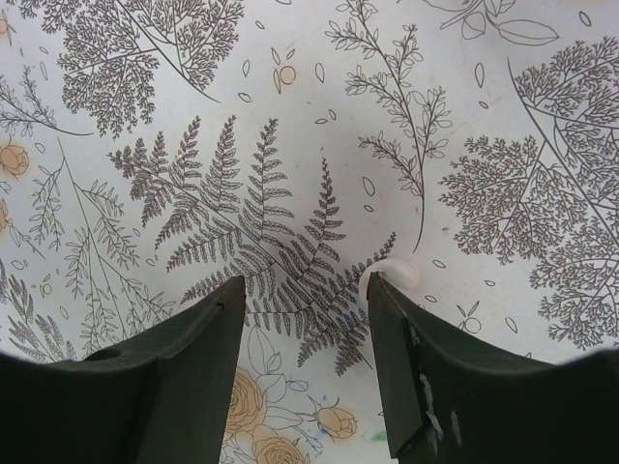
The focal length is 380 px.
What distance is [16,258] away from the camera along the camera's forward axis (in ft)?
0.710

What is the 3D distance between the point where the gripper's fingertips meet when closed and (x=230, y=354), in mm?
41

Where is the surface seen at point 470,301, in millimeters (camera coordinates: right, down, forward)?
(67, 27, 157)

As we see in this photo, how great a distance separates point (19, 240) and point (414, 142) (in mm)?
219

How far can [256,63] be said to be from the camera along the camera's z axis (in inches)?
6.45

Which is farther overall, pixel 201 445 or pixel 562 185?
pixel 562 185

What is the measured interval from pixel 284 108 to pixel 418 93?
0.056 meters

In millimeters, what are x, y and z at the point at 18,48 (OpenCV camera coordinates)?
(-150, -96, 193)

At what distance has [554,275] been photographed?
5.81 inches

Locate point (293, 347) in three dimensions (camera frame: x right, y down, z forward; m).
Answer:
(-0.008, 0.053, 0.181)

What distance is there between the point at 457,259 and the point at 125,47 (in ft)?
0.591

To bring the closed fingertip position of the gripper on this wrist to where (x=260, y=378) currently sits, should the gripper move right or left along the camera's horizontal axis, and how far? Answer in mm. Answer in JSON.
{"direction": "left", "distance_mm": 23}

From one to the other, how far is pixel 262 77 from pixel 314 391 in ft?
0.480

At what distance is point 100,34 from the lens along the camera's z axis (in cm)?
18.1

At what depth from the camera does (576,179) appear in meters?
0.141

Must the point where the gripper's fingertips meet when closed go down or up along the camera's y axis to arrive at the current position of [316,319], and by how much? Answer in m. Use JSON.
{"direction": "down", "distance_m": 0.019}

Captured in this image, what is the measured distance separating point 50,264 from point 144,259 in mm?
63

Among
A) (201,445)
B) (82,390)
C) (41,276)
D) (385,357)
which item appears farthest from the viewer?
(41,276)

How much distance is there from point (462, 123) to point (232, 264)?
0.118 meters

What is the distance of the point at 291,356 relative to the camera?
18.2cm

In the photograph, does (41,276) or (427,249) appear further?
(41,276)

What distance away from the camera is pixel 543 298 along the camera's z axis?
150 millimetres

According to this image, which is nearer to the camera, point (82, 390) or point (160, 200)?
point (82, 390)

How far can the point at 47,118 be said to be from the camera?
196mm

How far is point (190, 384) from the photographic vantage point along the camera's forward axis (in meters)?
0.081

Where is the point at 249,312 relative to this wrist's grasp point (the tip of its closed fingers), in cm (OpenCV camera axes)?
(-2.8, 1.8, 3.5)

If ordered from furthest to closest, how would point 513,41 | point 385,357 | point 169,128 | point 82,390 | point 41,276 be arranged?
point 41,276, point 169,128, point 513,41, point 385,357, point 82,390
